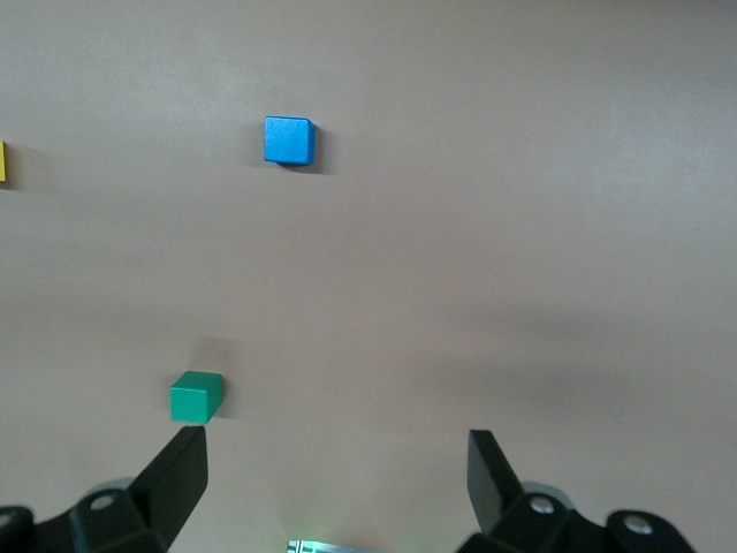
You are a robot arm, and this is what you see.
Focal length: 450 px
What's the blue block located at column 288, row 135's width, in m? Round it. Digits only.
0.06
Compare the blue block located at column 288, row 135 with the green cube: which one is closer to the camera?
blue block
